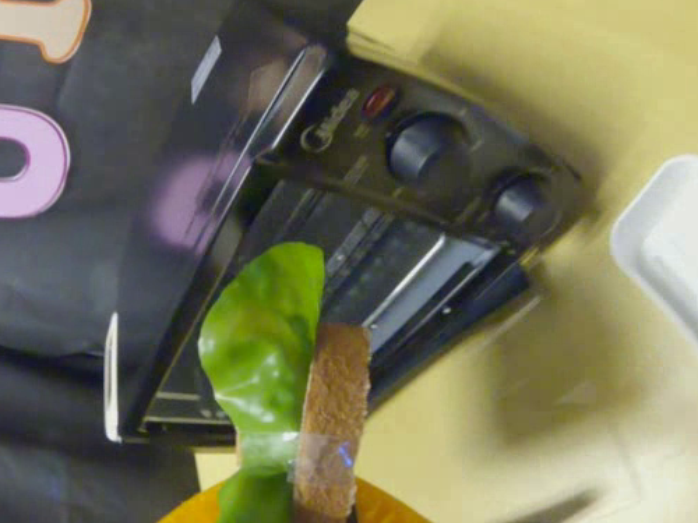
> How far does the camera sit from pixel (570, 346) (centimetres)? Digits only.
26.4
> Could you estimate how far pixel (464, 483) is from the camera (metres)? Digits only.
0.285
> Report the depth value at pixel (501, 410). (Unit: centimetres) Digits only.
28.6
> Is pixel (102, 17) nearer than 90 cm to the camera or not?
Yes
